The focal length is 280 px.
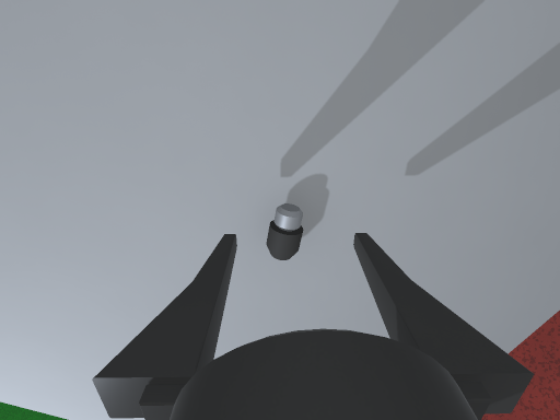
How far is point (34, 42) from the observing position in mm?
153

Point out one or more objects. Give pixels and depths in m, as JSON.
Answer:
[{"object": "plug", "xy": [286, 232], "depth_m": 0.180}]

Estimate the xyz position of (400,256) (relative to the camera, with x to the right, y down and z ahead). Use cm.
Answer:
(9.1, 3.5, 21.2)

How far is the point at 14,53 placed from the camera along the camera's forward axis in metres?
0.155

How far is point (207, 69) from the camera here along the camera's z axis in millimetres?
159

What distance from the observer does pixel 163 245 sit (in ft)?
0.675

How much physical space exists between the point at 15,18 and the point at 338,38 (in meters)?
0.171

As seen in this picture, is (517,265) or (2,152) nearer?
(2,152)

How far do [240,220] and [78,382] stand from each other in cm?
23.3

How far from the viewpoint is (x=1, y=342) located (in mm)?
243

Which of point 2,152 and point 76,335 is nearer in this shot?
point 2,152

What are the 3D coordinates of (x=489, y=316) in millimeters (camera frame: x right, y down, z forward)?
(176, 89, 237)

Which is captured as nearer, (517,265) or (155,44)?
(155,44)

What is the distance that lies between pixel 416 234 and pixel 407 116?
0.084 metres

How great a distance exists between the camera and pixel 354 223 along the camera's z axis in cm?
20.0

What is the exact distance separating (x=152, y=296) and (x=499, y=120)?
0.271 meters

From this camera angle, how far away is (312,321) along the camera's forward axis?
0.778ft

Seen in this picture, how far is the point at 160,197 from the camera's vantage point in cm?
19.1
